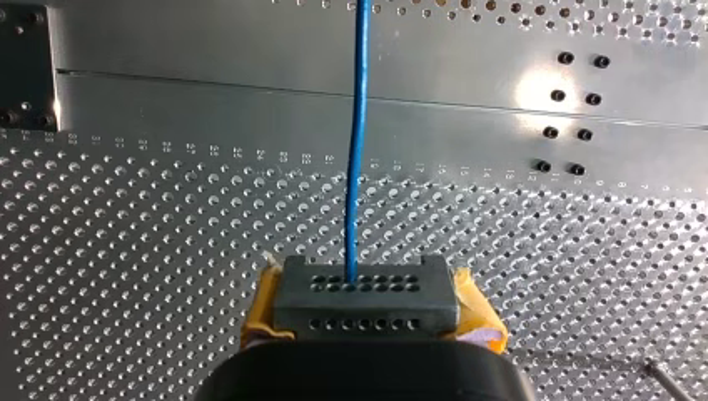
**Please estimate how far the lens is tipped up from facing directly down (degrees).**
16°.

